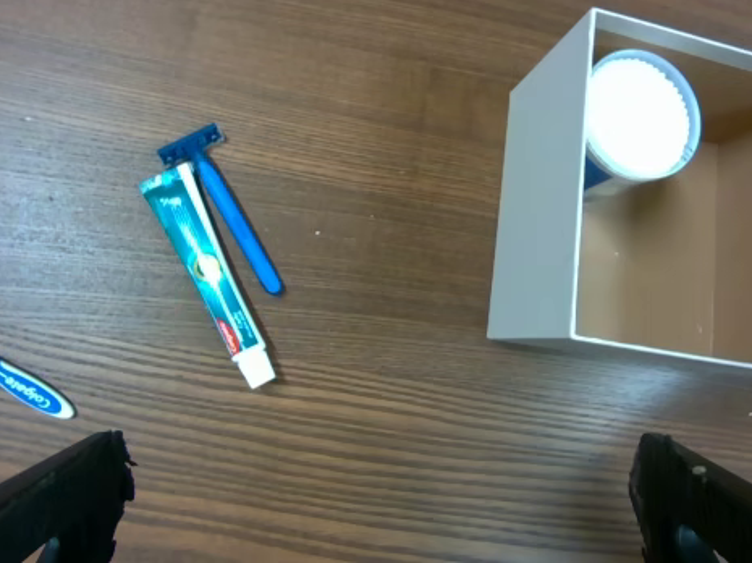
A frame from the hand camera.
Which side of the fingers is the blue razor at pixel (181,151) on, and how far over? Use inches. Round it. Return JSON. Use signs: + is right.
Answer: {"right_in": -5}
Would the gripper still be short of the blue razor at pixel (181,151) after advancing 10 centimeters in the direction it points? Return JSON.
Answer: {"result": true}
